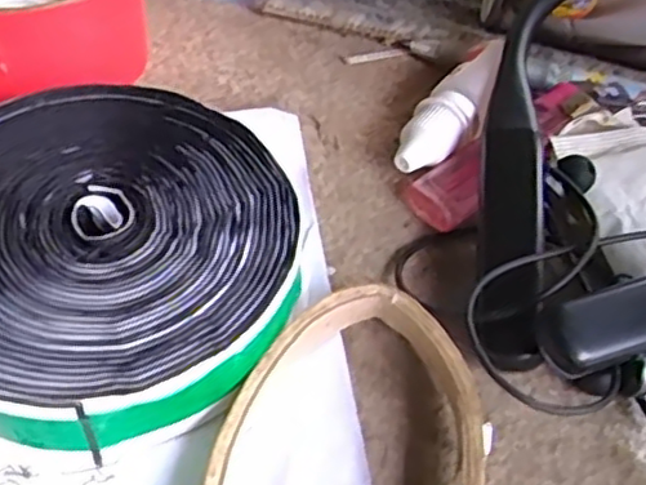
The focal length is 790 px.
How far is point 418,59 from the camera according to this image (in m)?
0.289

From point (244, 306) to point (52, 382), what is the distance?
44mm

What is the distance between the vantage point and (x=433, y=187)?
23.6cm

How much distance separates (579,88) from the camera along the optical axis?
0.269m

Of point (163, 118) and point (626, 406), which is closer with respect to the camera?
point (626, 406)

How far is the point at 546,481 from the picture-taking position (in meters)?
0.190

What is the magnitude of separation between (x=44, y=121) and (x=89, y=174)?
0.076 feet

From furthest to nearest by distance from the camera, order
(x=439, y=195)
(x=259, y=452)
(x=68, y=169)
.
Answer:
1. (x=439, y=195)
2. (x=68, y=169)
3. (x=259, y=452)

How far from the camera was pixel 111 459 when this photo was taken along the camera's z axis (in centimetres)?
18.7

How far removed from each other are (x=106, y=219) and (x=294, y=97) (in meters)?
0.094

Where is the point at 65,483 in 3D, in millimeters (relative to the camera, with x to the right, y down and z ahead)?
(-58, 54, 184)

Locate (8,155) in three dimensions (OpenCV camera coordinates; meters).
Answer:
(-0.080, -0.022, 0.210)

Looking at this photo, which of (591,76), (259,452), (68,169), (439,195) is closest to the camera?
(259,452)

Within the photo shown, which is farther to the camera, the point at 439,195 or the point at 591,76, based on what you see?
the point at 591,76

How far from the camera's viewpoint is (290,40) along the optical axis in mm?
296

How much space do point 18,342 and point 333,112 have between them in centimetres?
13.3

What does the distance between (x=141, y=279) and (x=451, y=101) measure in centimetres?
11.5

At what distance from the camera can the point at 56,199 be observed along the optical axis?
204 mm

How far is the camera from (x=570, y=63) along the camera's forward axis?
0.284 m

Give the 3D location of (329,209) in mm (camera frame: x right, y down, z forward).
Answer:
(2, -10, 242)

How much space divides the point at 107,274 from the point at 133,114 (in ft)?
0.177

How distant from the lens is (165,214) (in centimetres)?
20.4

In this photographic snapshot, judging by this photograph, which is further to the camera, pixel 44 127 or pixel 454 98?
pixel 454 98
